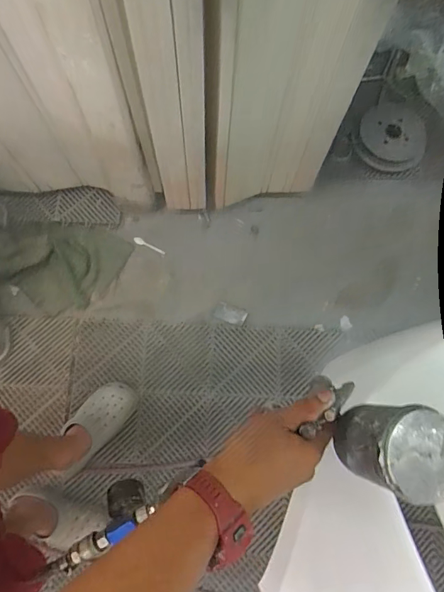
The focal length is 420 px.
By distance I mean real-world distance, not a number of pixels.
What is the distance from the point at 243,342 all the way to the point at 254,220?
0.395m

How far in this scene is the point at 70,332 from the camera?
1.234m

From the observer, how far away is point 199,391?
121.6 centimetres

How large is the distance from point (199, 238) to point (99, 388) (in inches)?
21.28

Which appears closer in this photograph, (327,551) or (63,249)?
(327,551)

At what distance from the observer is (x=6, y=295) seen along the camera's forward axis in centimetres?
129.9

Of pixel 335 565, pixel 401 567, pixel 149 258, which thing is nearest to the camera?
pixel 401 567

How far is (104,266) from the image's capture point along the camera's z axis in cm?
129.7

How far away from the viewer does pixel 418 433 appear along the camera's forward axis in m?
0.360

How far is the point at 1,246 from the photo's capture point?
4.029ft

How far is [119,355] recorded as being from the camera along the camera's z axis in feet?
4.050

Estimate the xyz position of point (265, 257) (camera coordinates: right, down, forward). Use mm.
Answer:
(140, -122, 1349)

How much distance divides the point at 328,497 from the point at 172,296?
74.0 centimetres

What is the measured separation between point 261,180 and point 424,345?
780 millimetres

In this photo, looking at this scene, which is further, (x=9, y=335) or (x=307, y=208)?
(x=307, y=208)

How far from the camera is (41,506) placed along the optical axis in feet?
3.546

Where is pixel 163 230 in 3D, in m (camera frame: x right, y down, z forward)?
(-0.182, -0.204, 1.324)

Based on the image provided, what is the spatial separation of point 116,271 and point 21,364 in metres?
0.382

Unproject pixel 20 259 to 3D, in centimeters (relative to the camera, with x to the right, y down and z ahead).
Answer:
(-58.8, -10.7, 123.2)

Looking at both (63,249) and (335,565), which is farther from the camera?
(63,249)

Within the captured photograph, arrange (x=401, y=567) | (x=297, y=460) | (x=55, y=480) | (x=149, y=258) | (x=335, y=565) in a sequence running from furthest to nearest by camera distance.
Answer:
(x=149, y=258) > (x=55, y=480) > (x=335, y=565) > (x=401, y=567) > (x=297, y=460)

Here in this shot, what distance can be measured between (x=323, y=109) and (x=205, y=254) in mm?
543

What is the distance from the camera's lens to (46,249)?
4.128ft
